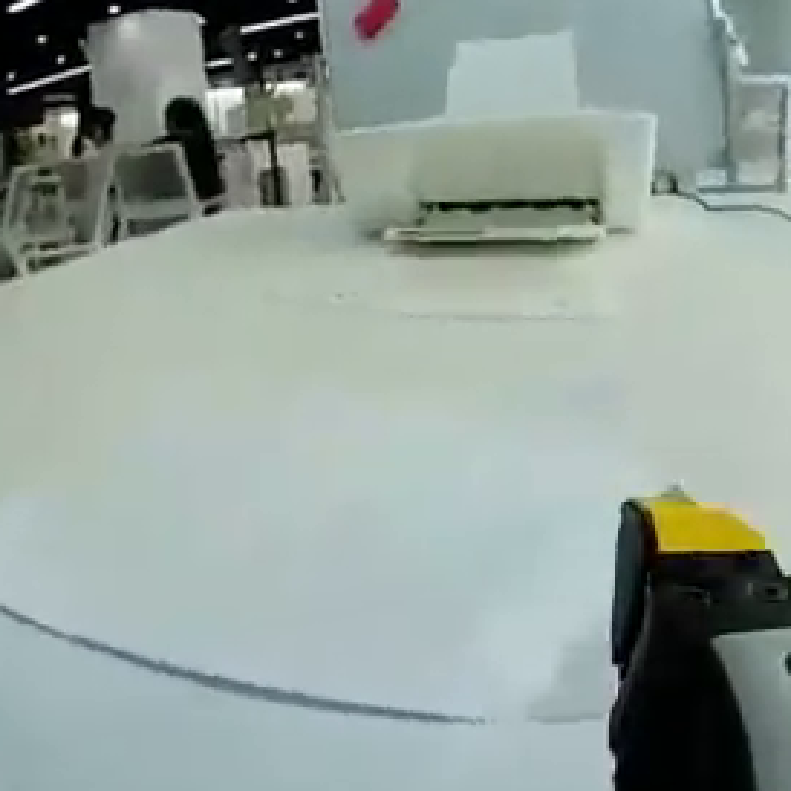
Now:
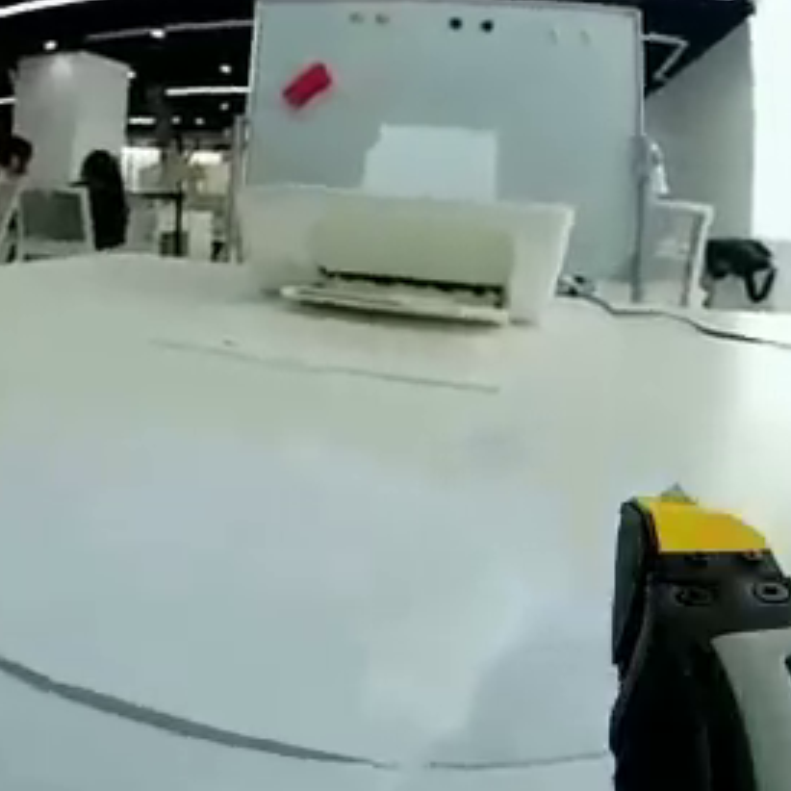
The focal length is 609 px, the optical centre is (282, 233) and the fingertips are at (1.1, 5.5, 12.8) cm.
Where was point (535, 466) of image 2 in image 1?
[633, 397]
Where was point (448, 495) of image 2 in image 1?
[548, 444]
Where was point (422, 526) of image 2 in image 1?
[522, 481]
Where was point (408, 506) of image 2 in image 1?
[509, 460]
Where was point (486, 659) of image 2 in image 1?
[574, 611]
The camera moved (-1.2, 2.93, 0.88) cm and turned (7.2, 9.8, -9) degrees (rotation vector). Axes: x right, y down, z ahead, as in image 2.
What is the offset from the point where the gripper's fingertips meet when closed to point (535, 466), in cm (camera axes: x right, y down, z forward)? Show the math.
Match in image 1: (633, 397)
Lens distortion: too large to triangulate
Estimated depth ≈ 28.0 cm
Right of the camera ≈ 13.2 cm
Down from the camera ≈ 12.1 cm
Offset = (right, down, depth) − fingertips = (13.2, 12.1, 28.0) − (1.1, 5.5, 12.8) = (12.1, 6.6, 15.2) cm
Between the fingers? no
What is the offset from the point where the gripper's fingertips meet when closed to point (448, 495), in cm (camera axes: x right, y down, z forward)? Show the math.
Match in image 1: (548, 444)
Lens distortion: too large to triangulate
Estimated depth ≈ 25.0 cm
Right of the camera ≈ 7.5 cm
Down from the camera ≈ 11.8 cm
Offset = (right, down, depth) − fingertips = (7.5, 11.8, 25.0) − (1.1, 5.5, 12.8) = (6.4, 6.3, 12.2) cm
Between the fingers? no
